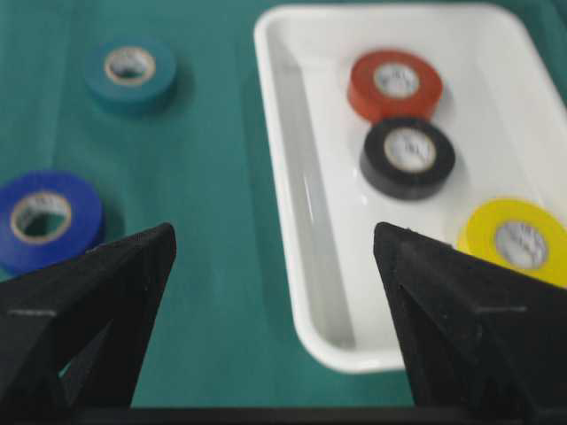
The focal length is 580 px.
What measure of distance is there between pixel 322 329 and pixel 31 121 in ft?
0.844

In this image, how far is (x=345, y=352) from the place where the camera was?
0.308 m

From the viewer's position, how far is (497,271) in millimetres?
110

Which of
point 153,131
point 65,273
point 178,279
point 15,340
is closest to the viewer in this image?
point 15,340

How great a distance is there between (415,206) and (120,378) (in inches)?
12.64

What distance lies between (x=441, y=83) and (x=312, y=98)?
0.331 feet

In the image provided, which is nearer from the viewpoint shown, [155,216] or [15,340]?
[15,340]

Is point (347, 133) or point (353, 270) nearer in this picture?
point (353, 270)

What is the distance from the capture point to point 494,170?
0.435 m

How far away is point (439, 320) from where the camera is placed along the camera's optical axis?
0.107m

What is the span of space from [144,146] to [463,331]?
1.156ft

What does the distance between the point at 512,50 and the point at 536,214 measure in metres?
0.151

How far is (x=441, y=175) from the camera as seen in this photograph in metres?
0.403

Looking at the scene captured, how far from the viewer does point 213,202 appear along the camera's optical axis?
0.397 meters

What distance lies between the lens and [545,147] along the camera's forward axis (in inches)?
16.83

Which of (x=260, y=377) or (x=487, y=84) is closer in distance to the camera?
(x=260, y=377)

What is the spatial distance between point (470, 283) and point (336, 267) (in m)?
0.277

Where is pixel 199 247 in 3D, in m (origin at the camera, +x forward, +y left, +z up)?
(0.377, 0.052, -0.017)

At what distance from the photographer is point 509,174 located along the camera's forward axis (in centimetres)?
43.3

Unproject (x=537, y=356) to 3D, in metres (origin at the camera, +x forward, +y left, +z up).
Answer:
(0.079, -0.035, -0.019)

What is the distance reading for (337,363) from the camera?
0.307 meters

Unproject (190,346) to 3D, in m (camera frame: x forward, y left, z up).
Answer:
(0.342, 0.053, -0.074)

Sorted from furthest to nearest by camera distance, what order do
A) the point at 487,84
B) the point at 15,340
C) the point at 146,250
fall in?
the point at 487,84, the point at 146,250, the point at 15,340
